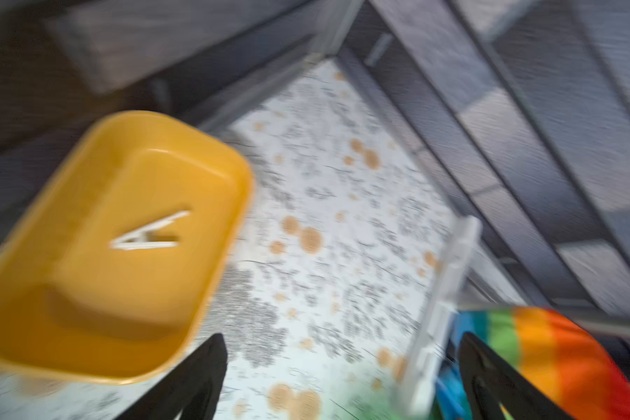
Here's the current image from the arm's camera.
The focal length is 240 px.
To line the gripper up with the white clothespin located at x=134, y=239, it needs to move 9.4 inches to the left.
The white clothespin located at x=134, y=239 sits 10.8 inches from the camera.
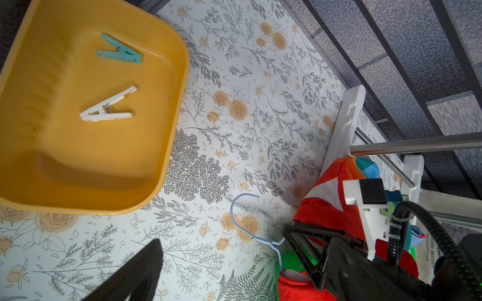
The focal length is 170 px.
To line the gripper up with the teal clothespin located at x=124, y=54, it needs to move 7.1 inches to the left.
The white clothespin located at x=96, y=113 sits 9.4 inches from the camera.
